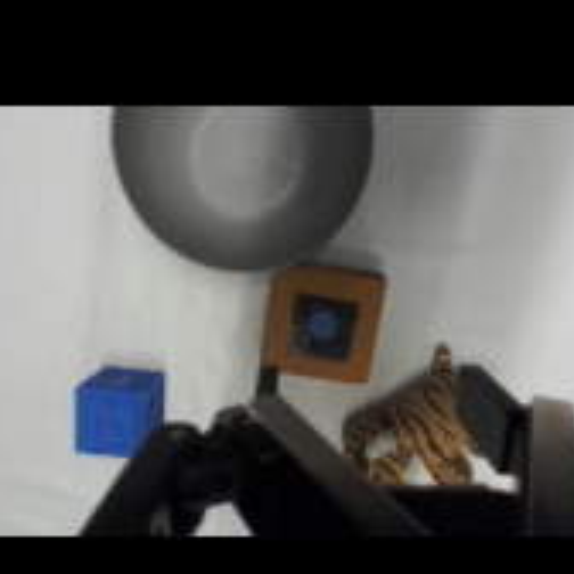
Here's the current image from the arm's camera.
[request] Depth of the spot at <483, 268> from the viewer in centimetres? Answer in a sentence.
[reply] Measured from the camera, the spot at <483, 268> is 36.3 centimeters away.
[request] How far is the spot at <435, 234> from where the picture was taken in centimetres? Answer in a sentence.
[reply] The camera's distance to the spot at <435, 234> comes out to 36.1 centimeters.
[request] At which pixel can you see the plain blue cube, and how far away, in centimetres?
[reply] <117, 408>, 32.6 centimeters
[request] The tiger toy — depth in centimetres? Answer in a sentence.
[reply] The tiger toy appears at a camera distance of 31.7 centimeters.
[request] How much distance separates the camera from the block at <322, 326> in centimetres? Answer in a sentence.
[reply] Looking through the camera, the block at <322, 326> is about 33.0 centimeters away.
[request] Locate the grey bowl and estimate the distance from the camera (centimetres).
[reply] <244, 179>, 35.4 centimeters
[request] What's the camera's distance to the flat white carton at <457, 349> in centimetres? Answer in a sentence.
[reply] I don't see any flat white carton in this image.
